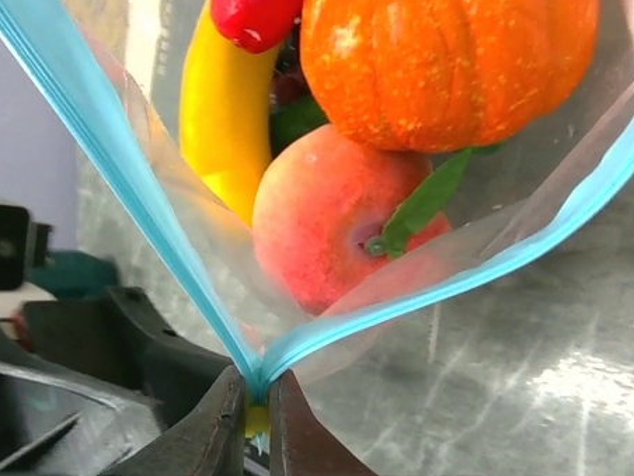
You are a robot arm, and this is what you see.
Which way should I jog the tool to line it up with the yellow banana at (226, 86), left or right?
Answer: left
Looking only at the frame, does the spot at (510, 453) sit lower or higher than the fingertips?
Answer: lower
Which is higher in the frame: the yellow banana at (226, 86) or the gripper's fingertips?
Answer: the yellow banana at (226, 86)
